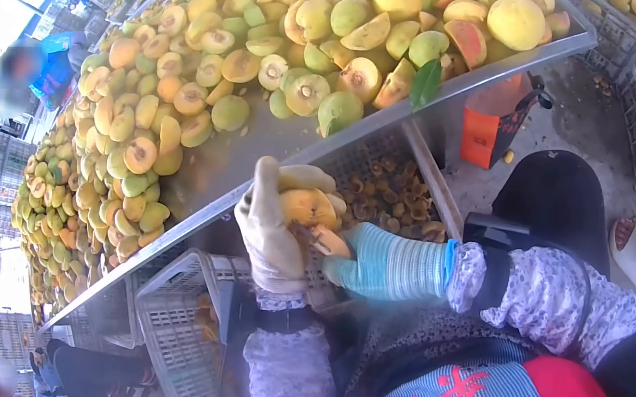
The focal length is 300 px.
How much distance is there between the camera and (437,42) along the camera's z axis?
28.7cm

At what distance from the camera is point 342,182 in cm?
83.6

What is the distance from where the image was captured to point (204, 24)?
16.98 inches

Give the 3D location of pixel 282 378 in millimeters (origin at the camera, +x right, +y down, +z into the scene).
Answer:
(-41, 186, 266)

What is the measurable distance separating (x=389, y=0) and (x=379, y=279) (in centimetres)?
33.5

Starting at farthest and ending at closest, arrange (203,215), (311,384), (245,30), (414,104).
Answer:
(245,30)
(203,215)
(414,104)
(311,384)

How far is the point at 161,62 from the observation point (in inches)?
19.13

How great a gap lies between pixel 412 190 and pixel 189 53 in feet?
1.999

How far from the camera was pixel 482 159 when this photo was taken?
64.8cm

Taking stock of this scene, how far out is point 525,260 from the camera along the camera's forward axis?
8.20 inches

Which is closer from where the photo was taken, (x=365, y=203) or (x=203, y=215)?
(x=203, y=215)

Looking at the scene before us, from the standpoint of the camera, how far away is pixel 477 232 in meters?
0.253

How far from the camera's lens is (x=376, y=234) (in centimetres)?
27.0

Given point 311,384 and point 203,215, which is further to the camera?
point 203,215

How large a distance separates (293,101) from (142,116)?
0.307m

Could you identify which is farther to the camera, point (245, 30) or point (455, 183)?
point (455, 183)

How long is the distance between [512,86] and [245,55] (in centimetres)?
59.3

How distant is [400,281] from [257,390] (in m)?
0.202

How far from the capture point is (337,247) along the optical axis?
0.922ft

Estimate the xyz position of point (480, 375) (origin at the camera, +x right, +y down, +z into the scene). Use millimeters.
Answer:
(124, 139, 176)

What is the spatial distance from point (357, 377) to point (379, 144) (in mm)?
623

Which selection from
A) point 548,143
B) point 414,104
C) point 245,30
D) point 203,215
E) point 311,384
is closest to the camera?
point 311,384

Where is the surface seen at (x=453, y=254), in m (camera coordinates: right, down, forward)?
(0.113, 0.047, 0.228)
